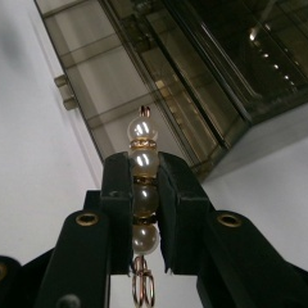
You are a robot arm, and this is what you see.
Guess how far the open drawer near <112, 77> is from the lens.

roughly 26.1 cm

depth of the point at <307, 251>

roughly 21.6 cm

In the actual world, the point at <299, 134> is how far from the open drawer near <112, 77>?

roughly 16.1 cm

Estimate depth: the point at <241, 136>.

roughly 14.6 cm

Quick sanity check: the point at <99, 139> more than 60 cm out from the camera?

no

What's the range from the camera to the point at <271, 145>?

roughly 20.8 cm

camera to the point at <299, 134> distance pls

roughly 21.6 cm

